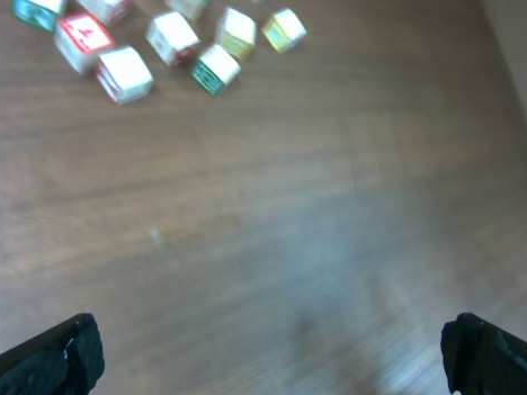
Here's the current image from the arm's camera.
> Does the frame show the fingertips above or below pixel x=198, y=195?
Below.
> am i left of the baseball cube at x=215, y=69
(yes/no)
No.
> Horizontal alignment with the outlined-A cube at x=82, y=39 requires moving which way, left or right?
Left.
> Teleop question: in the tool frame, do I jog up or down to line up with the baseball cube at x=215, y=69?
Up.
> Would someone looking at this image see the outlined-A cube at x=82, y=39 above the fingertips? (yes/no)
Yes.
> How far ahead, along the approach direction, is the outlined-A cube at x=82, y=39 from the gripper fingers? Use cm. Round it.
25 centimetres.
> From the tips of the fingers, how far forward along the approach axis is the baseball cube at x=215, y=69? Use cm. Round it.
30 centimetres.
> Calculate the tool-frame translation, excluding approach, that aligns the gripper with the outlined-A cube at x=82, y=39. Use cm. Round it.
15 centimetres left, 6 centimetres up.
